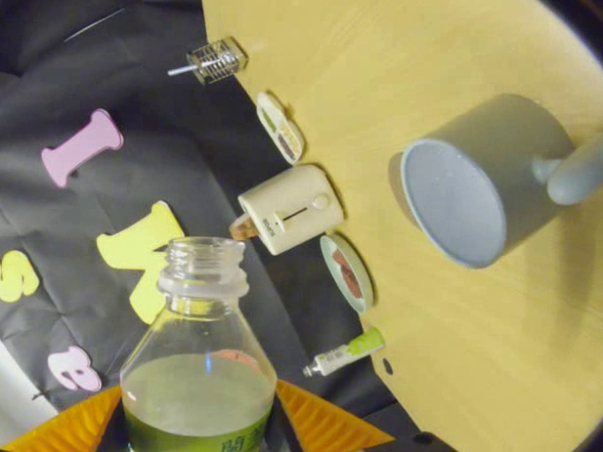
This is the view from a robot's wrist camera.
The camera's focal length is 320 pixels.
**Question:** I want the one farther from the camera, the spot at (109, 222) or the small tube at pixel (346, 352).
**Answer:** the spot at (109, 222)

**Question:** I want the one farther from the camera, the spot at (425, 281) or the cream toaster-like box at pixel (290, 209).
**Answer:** the cream toaster-like box at pixel (290, 209)

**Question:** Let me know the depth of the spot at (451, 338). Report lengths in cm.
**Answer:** 42.7cm

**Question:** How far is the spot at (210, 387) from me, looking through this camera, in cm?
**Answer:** 9.3cm

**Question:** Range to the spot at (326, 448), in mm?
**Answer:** 79mm

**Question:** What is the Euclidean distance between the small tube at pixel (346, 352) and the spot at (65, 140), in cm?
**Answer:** 104.2cm

